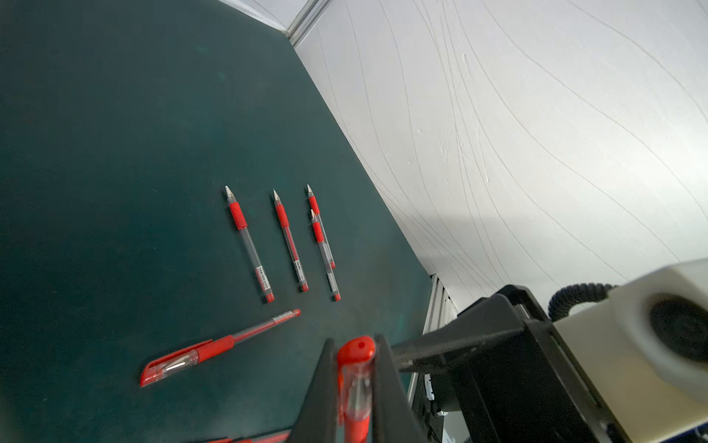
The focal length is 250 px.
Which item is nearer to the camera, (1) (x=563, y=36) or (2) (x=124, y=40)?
(2) (x=124, y=40)

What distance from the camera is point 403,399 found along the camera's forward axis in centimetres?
6.7

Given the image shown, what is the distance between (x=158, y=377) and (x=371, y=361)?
0.186 meters

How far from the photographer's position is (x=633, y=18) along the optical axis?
42.0 centimetres

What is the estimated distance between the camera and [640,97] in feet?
1.441

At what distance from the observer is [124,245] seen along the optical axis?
0.649 ft

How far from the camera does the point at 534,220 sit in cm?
55.5

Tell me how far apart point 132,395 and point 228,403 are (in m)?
0.068

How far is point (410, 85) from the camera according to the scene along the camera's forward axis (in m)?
0.593

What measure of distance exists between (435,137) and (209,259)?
1.767 feet

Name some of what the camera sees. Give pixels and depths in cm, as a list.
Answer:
- capped pen [214, 347]: 21.1 cm

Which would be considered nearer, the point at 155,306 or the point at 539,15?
the point at 155,306

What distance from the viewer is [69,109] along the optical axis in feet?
0.686

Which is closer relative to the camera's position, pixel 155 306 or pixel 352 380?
pixel 352 380

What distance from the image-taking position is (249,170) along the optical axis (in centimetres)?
33.5

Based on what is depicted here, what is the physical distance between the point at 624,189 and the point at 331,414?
0.681 m

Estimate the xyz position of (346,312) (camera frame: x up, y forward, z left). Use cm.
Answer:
(-13.2, 35.7, 0.7)

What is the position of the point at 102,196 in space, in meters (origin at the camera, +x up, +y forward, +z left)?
(0.014, 0.201, 0.202)
